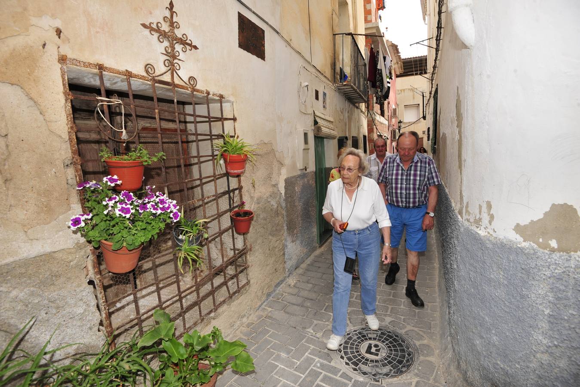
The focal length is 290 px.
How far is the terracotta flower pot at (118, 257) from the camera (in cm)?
200.6
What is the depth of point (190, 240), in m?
2.887
